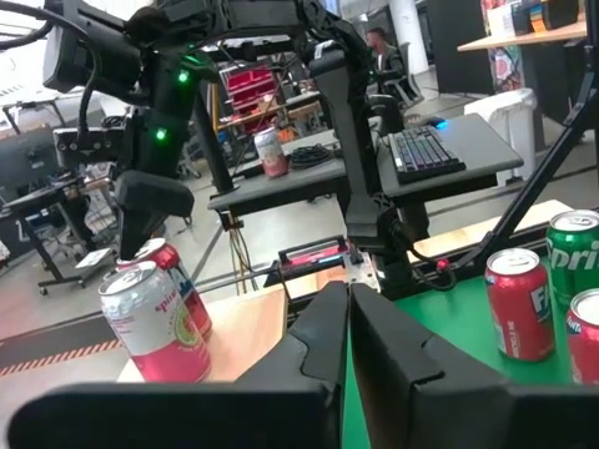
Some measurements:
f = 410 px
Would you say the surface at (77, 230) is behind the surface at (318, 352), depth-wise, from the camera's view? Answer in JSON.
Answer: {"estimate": true}
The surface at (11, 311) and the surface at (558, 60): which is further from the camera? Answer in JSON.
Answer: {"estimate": "surface at (11, 311)"}
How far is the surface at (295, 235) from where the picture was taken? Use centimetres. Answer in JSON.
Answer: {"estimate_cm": 323}
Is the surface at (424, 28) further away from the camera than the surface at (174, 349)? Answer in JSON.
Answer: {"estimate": true}
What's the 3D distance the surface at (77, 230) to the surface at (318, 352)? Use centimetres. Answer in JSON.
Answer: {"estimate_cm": 435}
